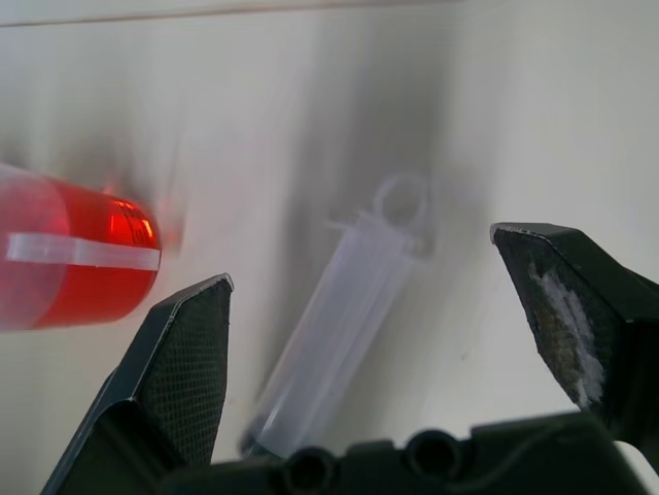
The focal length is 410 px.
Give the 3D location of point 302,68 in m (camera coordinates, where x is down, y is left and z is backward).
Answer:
(-0.089, 0.011, -0.202)

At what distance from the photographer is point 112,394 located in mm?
60

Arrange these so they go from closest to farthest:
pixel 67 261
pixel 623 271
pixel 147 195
1. pixel 623 271
2. pixel 67 261
3. pixel 147 195

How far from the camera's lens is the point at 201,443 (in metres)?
0.074

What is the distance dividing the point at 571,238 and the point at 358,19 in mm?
169

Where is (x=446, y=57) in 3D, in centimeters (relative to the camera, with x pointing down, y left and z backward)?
(-8.6, -5.5, -18.3)

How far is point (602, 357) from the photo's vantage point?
6.3cm

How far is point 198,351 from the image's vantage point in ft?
0.260

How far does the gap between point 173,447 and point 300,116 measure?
0.165 metres

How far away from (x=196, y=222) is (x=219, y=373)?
13.4 centimetres

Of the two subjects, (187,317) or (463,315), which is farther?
(463,315)

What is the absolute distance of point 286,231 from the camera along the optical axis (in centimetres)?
19.1

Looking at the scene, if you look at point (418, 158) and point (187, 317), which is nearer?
point (187, 317)

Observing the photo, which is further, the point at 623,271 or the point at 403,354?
the point at 403,354

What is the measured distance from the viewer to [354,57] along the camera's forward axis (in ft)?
0.641

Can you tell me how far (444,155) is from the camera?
0.571 feet

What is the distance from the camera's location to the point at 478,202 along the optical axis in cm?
16.6

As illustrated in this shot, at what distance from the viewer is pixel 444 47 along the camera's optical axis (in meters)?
0.184

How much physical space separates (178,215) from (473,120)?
0.494 feet

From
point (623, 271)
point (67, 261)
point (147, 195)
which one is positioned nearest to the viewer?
point (623, 271)

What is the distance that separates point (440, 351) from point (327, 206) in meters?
0.079

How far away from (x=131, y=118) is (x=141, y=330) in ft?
0.648

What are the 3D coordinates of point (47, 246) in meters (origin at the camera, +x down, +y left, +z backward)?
(0.000, 0.105, -0.153)
